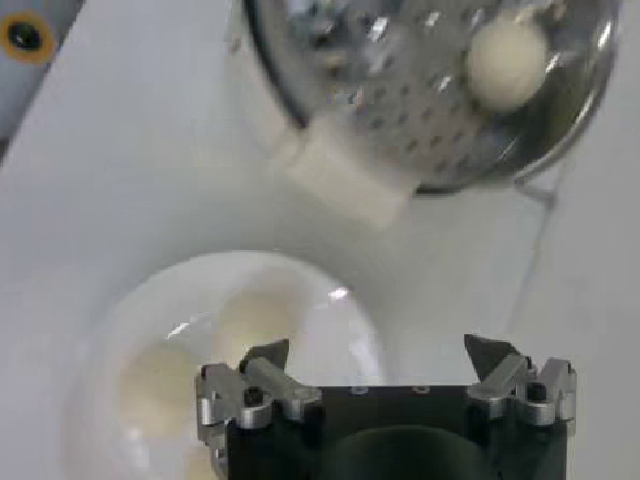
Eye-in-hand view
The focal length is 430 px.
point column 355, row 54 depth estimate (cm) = 33.5
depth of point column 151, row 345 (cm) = 42.0
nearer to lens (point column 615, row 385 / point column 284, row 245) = point column 284, row 245
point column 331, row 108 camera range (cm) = 28.1
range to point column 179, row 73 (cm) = 43.4
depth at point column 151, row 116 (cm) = 42.7
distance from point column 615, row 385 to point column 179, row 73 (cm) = 74.8
